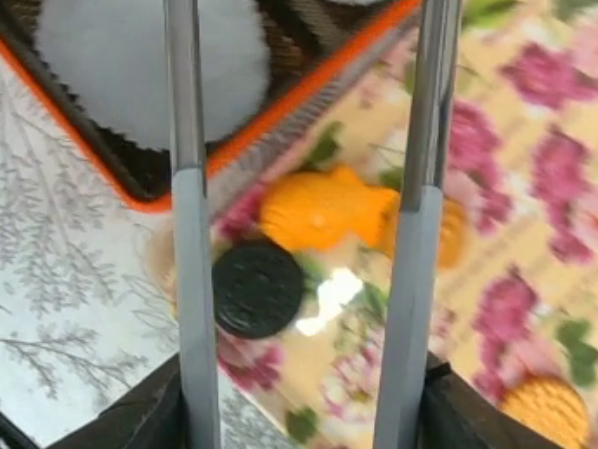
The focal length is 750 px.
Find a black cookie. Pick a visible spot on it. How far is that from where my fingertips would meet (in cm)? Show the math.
Where the fingertips would meet: pixel (304, 366), depth ≈ 14.9 cm
Black cookie: pixel (257, 273), depth ≈ 34.2 cm
Ahead = object depth - fingertip depth = 34.2 - 14.9 = 19.3 cm
Right of the fingertips ≈ -2.3 cm
Down from the fingertips ≈ -1.9 cm
Straight-line distance = √(ahead² + right² + down²) = √(19.3² + (-2.3)² + (-1.9)²) = 19.5 cm
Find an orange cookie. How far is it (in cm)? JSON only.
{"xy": [543, 403], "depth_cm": 36.2}
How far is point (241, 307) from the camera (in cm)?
34.3
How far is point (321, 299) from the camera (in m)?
0.358
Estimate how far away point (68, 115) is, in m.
0.297
